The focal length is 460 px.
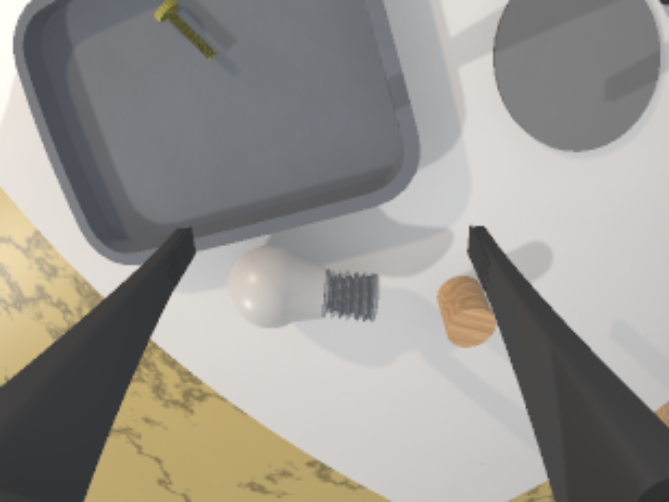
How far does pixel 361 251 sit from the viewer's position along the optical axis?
24.5cm

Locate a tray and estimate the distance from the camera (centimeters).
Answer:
(233, 111), 20.8 centimeters

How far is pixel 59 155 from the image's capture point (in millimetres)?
207

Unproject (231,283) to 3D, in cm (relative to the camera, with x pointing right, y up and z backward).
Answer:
(-5.0, -1.7, -22.1)

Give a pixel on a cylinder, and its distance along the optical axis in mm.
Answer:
(465,311), 226 mm

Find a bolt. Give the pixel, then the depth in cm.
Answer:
(183,27), 18.2 cm

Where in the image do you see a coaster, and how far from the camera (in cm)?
(576, 55), 18.7 cm

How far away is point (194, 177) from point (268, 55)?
7.2 centimetres

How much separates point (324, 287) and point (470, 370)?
12.8cm

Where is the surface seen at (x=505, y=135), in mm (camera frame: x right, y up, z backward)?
(84, 55, -212)

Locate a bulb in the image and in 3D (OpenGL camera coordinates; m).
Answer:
[296,290], at (-0.018, -0.018, -0.218)

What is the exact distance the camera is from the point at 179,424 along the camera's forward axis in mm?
329

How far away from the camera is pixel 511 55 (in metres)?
0.19

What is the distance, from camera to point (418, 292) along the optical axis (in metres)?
0.26

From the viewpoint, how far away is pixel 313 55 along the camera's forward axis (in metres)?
0.19

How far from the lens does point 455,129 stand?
0.694ft

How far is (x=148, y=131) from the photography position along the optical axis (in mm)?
214
